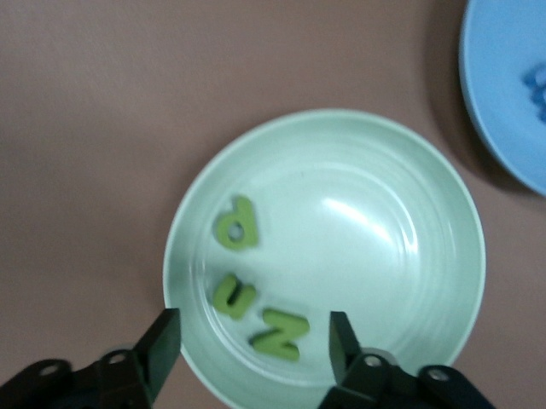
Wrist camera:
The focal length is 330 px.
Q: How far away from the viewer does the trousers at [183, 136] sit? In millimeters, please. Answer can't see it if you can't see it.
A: can't see it
Q: Where in the image do you see a green plate, and how far from the camera (in millimeters)? Answer can't see it if you can't see it.
A: [383, 255], 224 mm
Q: What's the camera depth reading for the surface at [83, 157]? In millimeters, please.
A: About 200 mm
